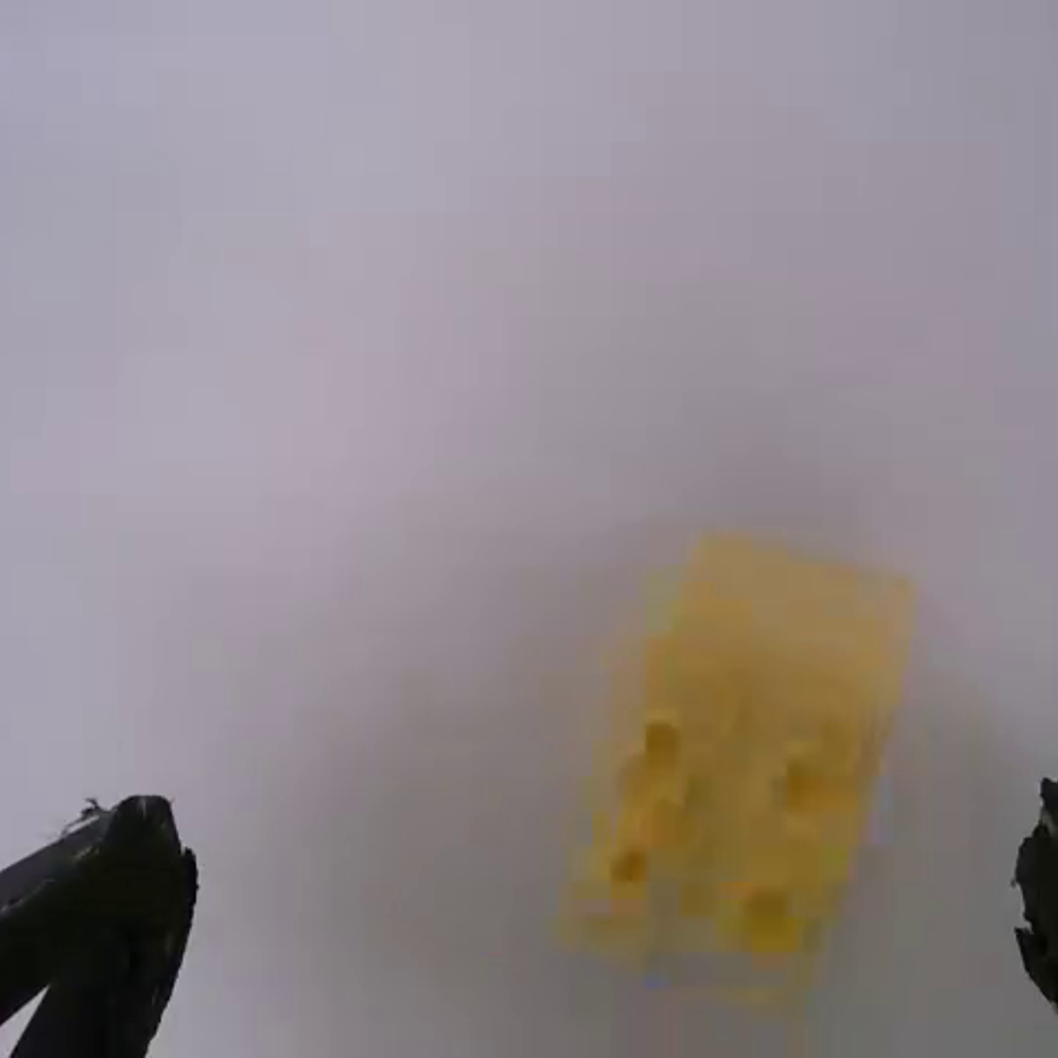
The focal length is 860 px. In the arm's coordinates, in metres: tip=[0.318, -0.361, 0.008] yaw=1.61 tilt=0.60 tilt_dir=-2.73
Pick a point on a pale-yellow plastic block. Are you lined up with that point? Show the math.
Pale-yellow plastic block: pixel (759, 695)
Going straight down, the gripper lands at: (657, 785)
Offset right in the picture: about 0.016 m
Offset up in the picture: about 0.013 m
Picture right, in the arm's axes = (cos(yaw), sin(yaw)) = (cos(1.61), sin(1.61)) = (-0.039, 0.999)
Picture up, in the arm's axes = (-sin(yaw), cos(yaw)) = (-0.999, -0.039)
Move = offset right * picture right + offset up * picture up = 0.016 * (-0.039, 0.999) + 0.013 * (-0.999, -0.039) = (-0.014, 0.015) m
New position = tip + move = (0.318, -0.361) + (-0.014, 0.015) = (0.304, -0.346) m
Length of the move = sqrt((-0.014)^2 + 0.015^2) = 0.021 m
Lined up (within 0.02 m)? 0.021 >= 0.02, so no
